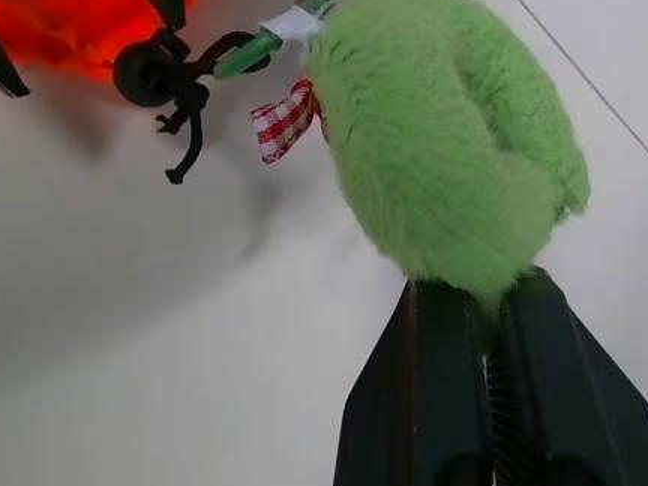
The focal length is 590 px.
For a two-finger grasp, how wide is the fluffy green charm seen at 462,167? -> 1.9 inches.
How far from the camera would you say the fluffy green charm seen at 462,167 is? -> 3.1 inches.
